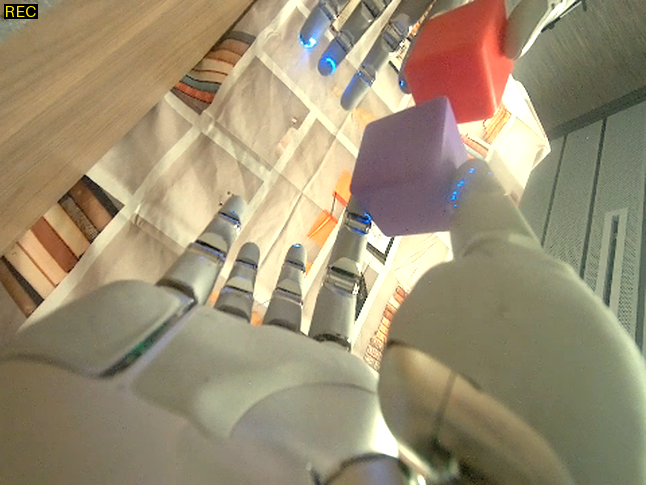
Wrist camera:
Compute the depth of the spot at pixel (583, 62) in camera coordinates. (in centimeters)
158.7 cm.
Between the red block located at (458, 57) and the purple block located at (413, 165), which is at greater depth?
The more distant is the red block.
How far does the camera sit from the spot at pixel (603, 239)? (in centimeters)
131.7 cm, roughly.
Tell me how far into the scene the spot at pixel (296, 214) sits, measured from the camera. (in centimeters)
Roughly 57.6 cm from the viewpoint.
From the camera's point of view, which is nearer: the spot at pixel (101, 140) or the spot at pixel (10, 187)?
the spot at pixel (10, 187)
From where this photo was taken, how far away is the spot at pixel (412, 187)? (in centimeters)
Maybe 12.2 cm.
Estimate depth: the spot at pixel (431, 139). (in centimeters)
12.0 cm or so.
